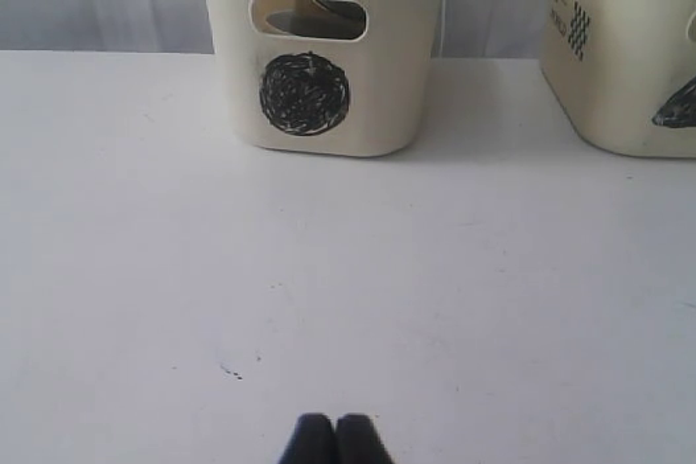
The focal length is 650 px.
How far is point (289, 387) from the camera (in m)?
0.320
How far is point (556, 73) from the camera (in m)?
0.588
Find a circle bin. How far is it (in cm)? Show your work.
Position in the image: (325, 76)
Opposite edges: (223, 77), (425, 77)
Size in pixels = 425 − 223 = 202 px
True size ≈ 14.8 cm
Depth = focal length × true size / size in pixels = 650 × 14.8 / 202 = 47.6 cm
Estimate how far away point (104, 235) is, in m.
0.422
